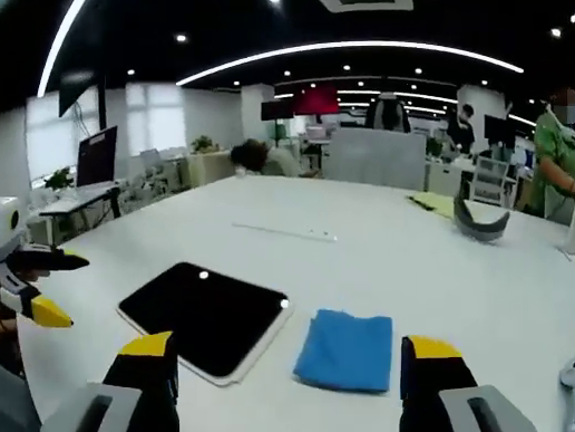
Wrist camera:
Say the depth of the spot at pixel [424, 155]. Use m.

0.889 metres

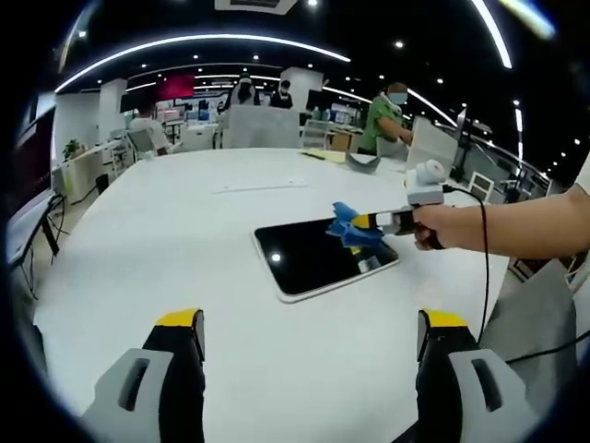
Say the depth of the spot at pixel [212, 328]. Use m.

0.180 metres

